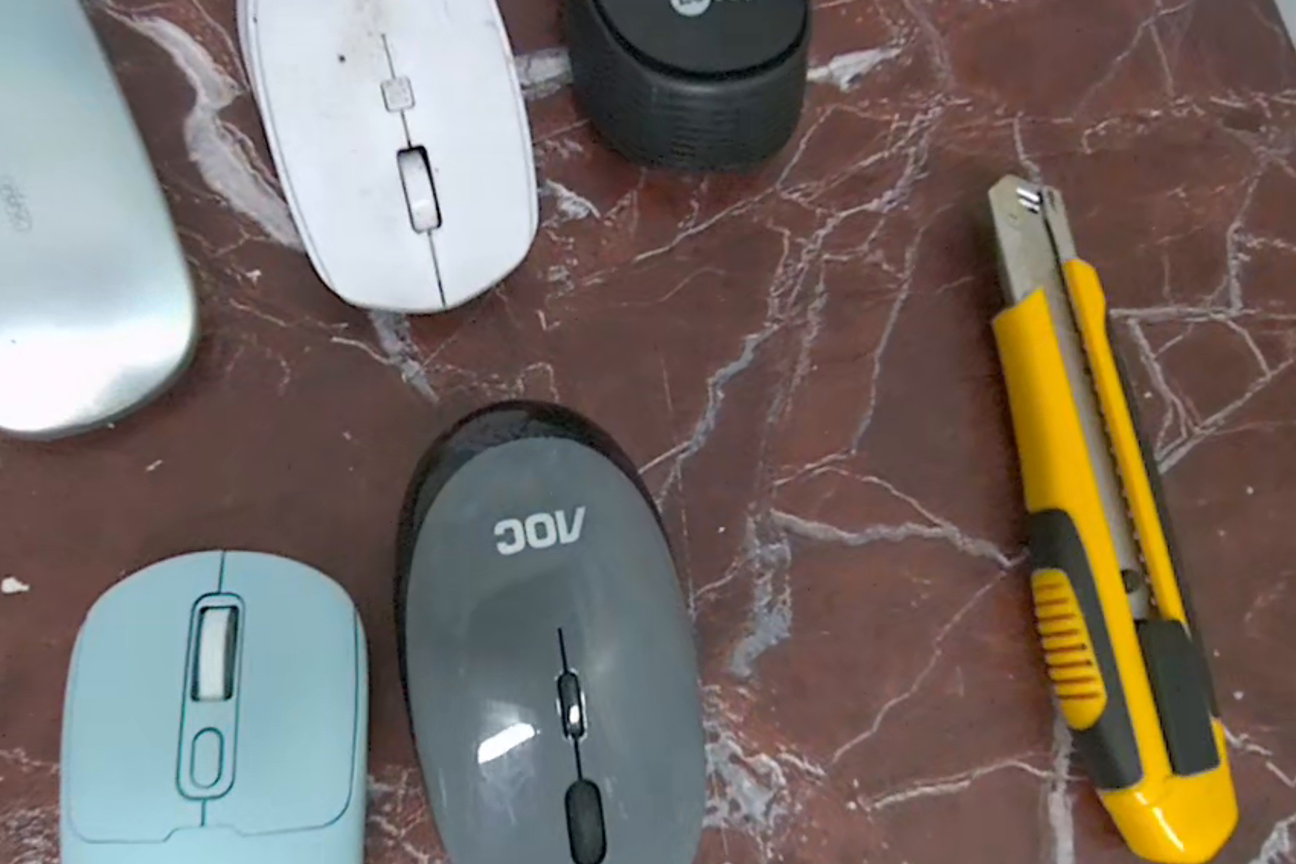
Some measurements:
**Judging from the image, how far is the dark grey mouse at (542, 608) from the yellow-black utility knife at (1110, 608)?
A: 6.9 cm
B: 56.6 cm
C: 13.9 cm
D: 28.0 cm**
C: 13.9 cm

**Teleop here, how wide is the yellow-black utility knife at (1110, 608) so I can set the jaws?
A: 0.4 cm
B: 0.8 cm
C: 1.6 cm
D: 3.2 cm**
D: 3.2 cm

